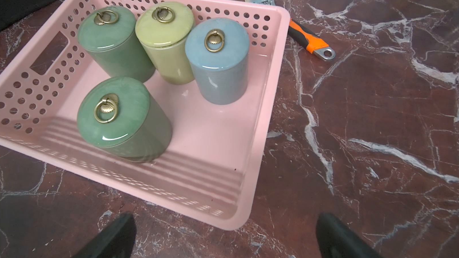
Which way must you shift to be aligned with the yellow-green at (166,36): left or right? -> left
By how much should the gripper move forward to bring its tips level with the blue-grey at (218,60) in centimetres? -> roughly 15.9 cm
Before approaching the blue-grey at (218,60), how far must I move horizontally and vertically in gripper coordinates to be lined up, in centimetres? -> 0.9 cm left; 4.0 cm up
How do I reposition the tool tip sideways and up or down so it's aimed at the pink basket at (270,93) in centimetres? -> 4.7 cm right; 1.4 cm up
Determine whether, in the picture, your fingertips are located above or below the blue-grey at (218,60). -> below
